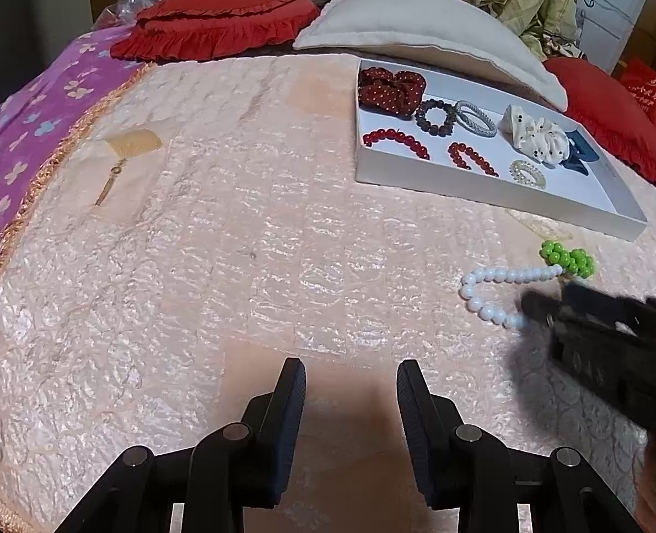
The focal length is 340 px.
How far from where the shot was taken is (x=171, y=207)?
22.9cm

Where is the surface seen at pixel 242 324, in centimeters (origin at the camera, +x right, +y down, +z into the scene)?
(-4.7, 3.1, 18.1)

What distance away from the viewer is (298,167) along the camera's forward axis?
26.4 cm

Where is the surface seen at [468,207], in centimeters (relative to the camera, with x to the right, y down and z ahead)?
(11.4, -5.0, 25.8)

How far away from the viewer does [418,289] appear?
0.674 ft

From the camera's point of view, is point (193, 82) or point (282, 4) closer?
point (193, 82)

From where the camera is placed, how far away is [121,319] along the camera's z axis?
0.173 meters

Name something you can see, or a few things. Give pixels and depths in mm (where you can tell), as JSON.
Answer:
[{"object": "peach bedspread", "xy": [188, 271], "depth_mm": 198}, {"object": "white tray", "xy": [492, 194], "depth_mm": 254}, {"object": "red bag", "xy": [654, 89]}]

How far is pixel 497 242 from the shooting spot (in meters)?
0.239

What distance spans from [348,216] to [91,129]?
1.044 ft

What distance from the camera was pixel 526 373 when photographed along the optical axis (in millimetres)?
176

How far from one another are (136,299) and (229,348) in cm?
6.9

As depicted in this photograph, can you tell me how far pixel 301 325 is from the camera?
7.27 inches

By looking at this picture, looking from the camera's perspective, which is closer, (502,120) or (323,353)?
(323,353)

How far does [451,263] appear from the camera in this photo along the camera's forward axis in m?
0.220

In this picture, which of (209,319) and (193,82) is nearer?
(209,319)

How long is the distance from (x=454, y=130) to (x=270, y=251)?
24.6cm

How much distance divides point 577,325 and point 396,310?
0.339 ft
